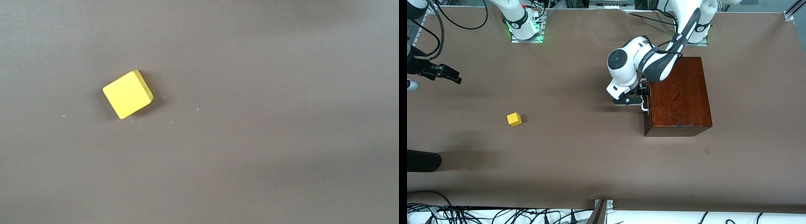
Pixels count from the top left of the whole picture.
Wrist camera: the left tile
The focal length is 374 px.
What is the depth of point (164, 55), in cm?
53.8
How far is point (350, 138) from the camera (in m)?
0.562
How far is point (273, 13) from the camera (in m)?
0.528
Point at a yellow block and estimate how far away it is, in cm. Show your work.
Location: (129, 94)
Opposite edges: (110, 105), (147, 83)
Apparent size = sqrt((147 - 110)^2 + (105 - 83)^2) = 43 px
Physical size: about 5.7 cm
Distance from the camera = focal length * physical size / apparent size = 374 * 5.7 / 43 = 49.6 cm
